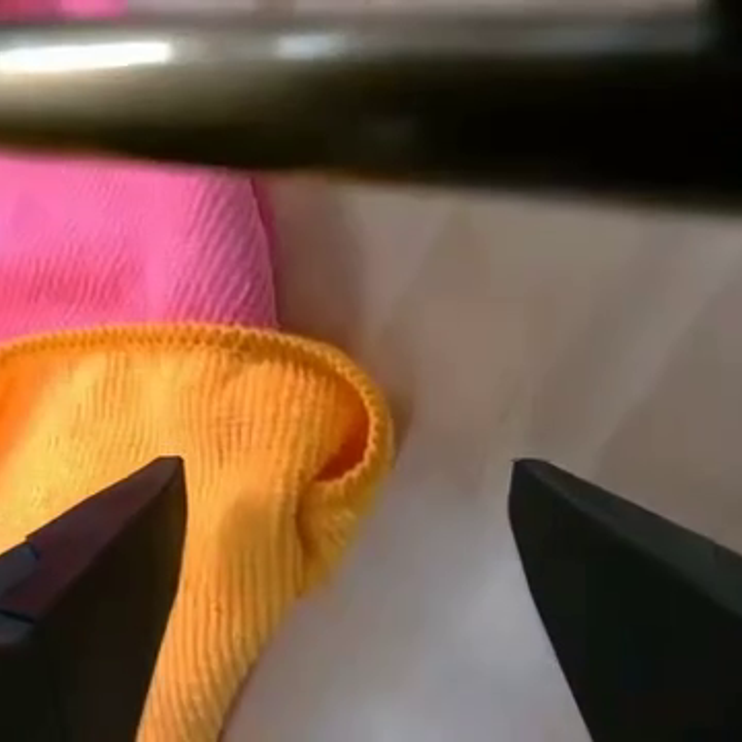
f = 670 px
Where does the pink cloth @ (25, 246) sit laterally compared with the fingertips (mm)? left by 69 millimetres
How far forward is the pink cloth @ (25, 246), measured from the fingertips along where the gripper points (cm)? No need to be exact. 5 centimetres
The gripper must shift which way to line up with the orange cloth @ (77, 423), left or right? left
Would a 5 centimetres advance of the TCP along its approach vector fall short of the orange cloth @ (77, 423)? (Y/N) N
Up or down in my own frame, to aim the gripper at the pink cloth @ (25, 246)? up
